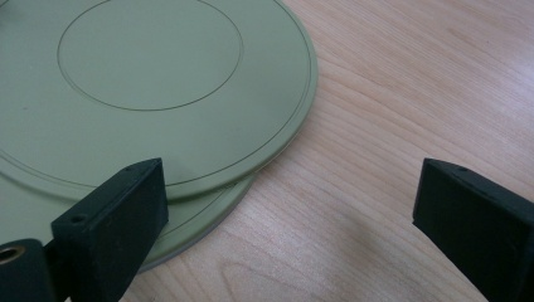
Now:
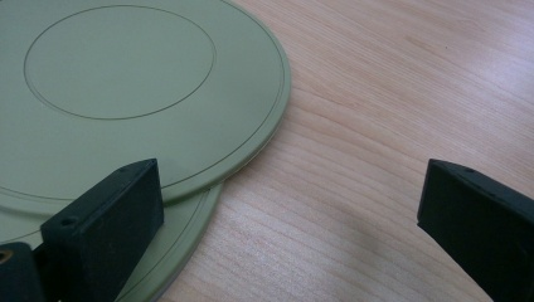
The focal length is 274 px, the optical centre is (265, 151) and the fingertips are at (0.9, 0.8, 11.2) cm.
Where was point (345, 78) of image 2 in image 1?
[386, 62]
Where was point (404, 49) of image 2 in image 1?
[446, 40]
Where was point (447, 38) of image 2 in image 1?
[490, 33]
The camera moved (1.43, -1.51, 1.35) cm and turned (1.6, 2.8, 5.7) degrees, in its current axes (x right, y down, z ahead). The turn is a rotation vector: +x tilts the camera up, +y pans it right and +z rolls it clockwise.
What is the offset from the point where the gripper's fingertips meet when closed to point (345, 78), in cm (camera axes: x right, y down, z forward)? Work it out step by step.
Same point in image 1: (386, 62)
Lens distortion: small
With the camera's turn undone = (386, 62) rotated by (-1.6, -2.8, -5.7) degrees = (361, 61)
Disparity in y = 61 - 78 = -17 px
Pixels from centre = 61 - 151 = -90 px
Depth = (focal length × move down - pixels from centre × move ahead) / disparity = (274 × (-1.51) - (-90) × 1.35) / (-17) = (-413.74 - (-121.5)) / (-17) = -292.24 / (-17) = 17.2 cm
Right of the camera = (x - centre x) × depth / focal length = (345 - 265) × 17.2 / 274 = 5.0 cm
Down from the camera = (y - centre y) × depth / focal length = (78 - 151) × 17.2 / 274 = -4.6 cm
From the fingertips = (right, down, depth) - fingertips = (5.0, -4.6, 17.2) - (0.9, 0.8, 11.2) = (4.1, -5.4, 6.0) cm
Between the fingers? no
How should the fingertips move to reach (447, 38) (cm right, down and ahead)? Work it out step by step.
Same point in image 1: (490, 33)
Lens distortion: small
With the camera's turn undone = (490, 33) rotated by (-1.6, -2.8, -5.7) degrees = (454, 26)
Disparity in y = 26 - 38 = -12 px
Pixels from centre = 26 - 151 = -125 px
Depth = (focal length × move down - pixels from centre × move ahead) / disparity = (274 × (-1.51) - (-125) × 1.35) / (-12) = (-413.74 - (-168.75)) / (-12) = -244.99 / (-12) = 20.4 cm
Right of the camera ≈ 13.7 cm
Down from the camera ≈ -8.5 cm
From the fingertips = (right, down, depth) - fingertips = (13.7, -8.5, 20.4) - (0.9, 0.8, 11.2) = (12.8, -9.3, 9.2) cm
Between the fingers? no
